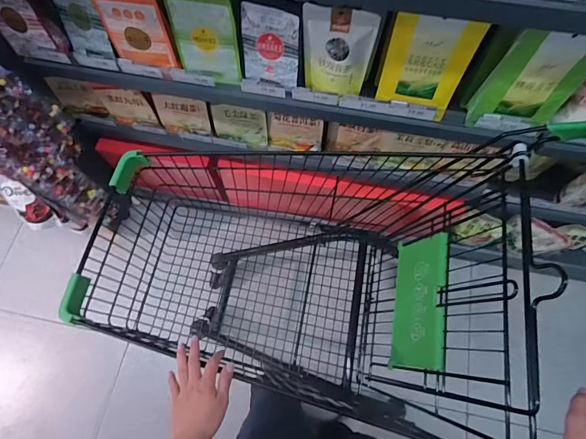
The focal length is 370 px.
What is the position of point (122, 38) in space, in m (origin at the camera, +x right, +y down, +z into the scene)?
(-0.351, -0.373, 0.755)

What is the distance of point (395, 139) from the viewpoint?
92.9cm

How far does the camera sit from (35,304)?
4.465 ft

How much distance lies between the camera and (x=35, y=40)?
2.641 ft

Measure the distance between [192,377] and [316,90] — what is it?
1.967 ft

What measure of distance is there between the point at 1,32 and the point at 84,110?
0.26m

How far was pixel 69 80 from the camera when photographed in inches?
38.00

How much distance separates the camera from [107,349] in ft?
4.11

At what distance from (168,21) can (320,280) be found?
68.7cm

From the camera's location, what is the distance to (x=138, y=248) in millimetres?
832

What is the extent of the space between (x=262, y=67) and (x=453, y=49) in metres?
0.38

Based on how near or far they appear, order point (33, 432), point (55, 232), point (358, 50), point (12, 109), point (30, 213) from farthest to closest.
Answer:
point (55, 232), point (33, 432), point (30, 213), point (12, 109), point (358, 50)

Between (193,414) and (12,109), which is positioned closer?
(193,414)

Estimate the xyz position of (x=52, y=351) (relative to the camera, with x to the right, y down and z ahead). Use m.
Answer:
(-0.835, 0.456, 1.276)

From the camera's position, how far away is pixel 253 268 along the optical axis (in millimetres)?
970

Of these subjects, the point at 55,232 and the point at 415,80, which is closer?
the point at 415,80

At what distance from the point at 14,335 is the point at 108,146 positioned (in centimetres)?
74.6

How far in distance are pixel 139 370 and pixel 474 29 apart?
1.33 m

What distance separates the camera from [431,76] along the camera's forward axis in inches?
27.54

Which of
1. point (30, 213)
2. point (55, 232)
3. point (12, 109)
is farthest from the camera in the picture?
point (55, 232)

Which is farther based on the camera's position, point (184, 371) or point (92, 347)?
point (92, 347)

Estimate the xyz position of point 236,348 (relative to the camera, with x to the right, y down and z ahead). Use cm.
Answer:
(-13.8, 31.4, 89.9)

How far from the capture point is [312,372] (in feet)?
2.96
